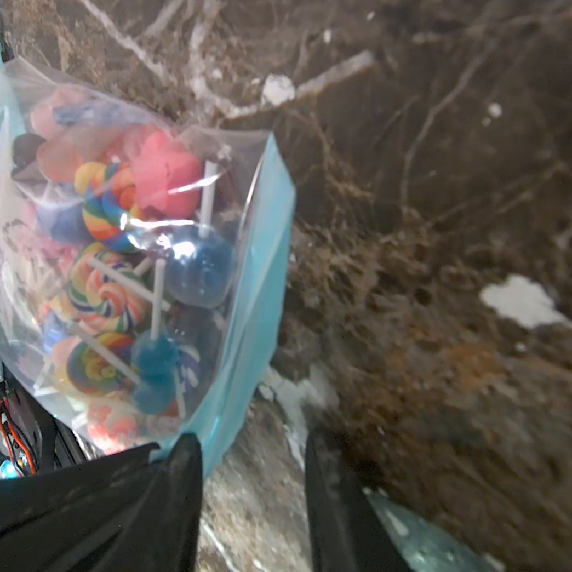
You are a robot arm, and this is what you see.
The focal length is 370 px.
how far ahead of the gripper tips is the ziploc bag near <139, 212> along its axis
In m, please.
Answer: approximately 0.040 m
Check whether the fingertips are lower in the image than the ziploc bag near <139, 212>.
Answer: yes
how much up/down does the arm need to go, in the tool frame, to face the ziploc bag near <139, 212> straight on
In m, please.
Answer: up by 0.045 m
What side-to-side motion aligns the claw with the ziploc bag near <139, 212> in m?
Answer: left by 0.035 m
